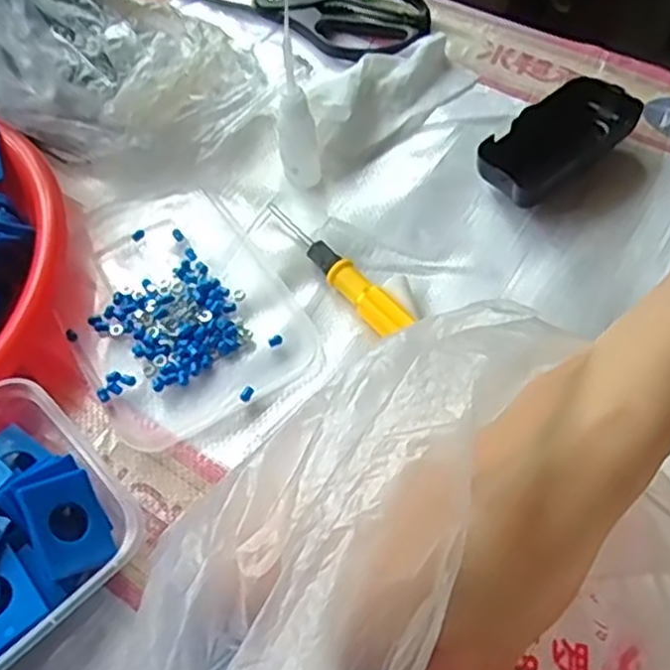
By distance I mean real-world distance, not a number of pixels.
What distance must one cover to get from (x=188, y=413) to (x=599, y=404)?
0.718 ft

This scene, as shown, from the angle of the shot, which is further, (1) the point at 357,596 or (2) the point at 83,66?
(2) the point at 83,66

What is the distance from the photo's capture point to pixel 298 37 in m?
0.534

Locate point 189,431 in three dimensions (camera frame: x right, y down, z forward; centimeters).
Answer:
(-7.4, 4.9, 36.6)

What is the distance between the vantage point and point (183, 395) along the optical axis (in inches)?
14.90

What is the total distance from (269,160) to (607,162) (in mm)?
217

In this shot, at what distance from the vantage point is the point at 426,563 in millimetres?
184

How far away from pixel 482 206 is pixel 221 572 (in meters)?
0.304

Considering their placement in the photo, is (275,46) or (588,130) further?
(275,46)

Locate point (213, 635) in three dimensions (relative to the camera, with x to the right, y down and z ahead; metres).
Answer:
(-0.033, 0.082, 0.197)

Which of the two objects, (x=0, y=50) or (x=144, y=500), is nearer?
(x=144, y=500)

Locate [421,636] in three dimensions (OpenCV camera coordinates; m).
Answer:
(0.021, 0.075, 0.180)

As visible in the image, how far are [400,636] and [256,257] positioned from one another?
0.283 m

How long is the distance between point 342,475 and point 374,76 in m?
0.370

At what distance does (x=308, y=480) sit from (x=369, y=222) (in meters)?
0.254

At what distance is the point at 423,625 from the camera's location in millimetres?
180

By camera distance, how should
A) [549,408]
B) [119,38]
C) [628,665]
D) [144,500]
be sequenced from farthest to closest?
[119,38]
[144,500]
[628,665]
[549,408]

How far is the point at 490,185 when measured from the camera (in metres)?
0.442

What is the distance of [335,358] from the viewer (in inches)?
15.32

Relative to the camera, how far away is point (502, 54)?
20.50 inches

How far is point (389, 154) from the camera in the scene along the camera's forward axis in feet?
1.556

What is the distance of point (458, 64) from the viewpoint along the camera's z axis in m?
0.521

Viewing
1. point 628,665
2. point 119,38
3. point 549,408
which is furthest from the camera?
point 119,38
